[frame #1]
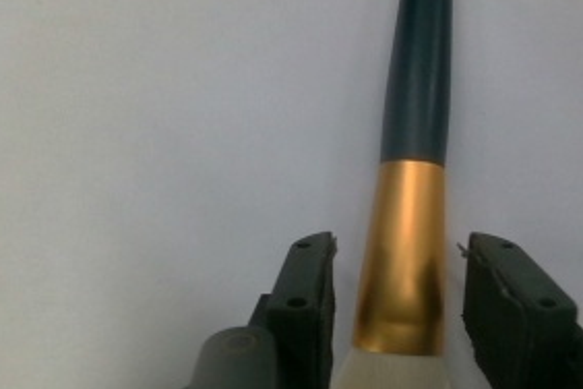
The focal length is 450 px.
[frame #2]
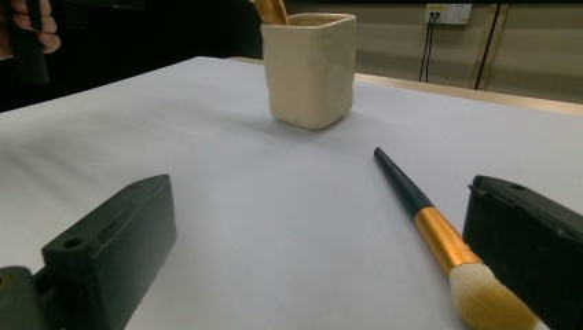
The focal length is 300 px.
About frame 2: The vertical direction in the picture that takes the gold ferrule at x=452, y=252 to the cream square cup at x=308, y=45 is up.
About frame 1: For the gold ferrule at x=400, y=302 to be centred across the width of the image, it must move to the left.
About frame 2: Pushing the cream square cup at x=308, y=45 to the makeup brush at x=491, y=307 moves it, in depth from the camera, closer
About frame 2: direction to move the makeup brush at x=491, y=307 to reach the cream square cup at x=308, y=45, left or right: left
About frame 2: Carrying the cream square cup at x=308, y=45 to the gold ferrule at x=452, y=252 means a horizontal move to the right in the frame.
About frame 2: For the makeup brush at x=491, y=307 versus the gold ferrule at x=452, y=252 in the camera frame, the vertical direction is down.
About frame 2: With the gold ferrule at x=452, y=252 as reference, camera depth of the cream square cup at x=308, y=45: farther.
